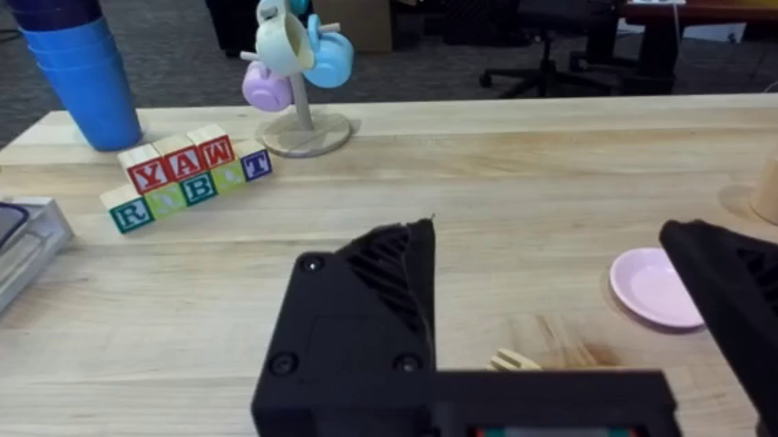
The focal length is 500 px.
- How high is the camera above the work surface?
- About 11.6 inches
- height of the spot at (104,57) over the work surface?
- About 4.2 inches
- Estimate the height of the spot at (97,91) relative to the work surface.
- About 2.9 inches
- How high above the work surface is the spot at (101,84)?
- About 3.2 inches
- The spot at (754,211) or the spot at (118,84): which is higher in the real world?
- The spot at (118,84)
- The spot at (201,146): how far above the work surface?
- About 2.2 inches
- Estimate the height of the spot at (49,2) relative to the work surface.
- About 6.6 inches
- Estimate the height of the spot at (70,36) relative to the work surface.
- About 5.3 inches
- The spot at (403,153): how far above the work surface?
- About 0.0 inches
